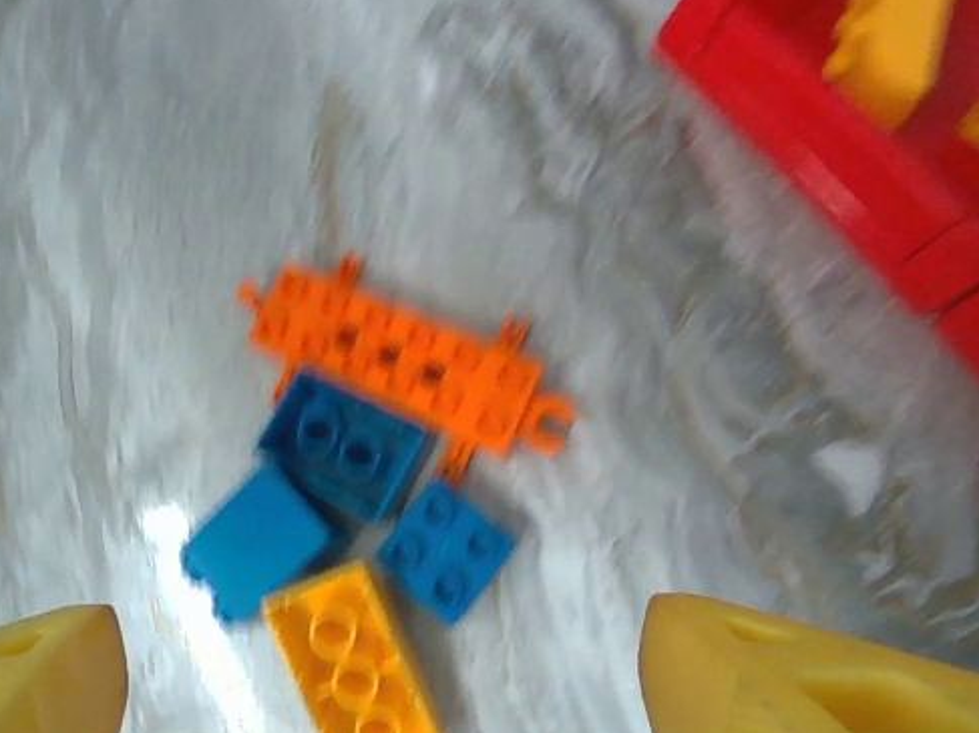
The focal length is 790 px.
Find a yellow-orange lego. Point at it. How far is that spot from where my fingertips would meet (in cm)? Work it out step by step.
Where the fingertips would meet: at (383, 639), depth ≈ 9.3 cm
Yellow-orange lego: at (346, 653), depth ≈ 22.3 cm
Forward = object depth - fingertip depth = 22.3 - 9.3 = 13.0 cm
Right of the fingertips ≈ -0.9 cm
Down from the fingertips ≈ 5.4 cm
Straight-line distance = sqrt(forward^2 + right^2 + down^2) = sqrt(13.0^2 + (-0.9)^2 + 5.4^2) = 14.1 cm
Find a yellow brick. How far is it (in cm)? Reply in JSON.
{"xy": [891, 29], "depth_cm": 23.5}
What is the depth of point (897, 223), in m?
0.216
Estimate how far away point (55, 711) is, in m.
0.076
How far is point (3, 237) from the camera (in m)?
0.328
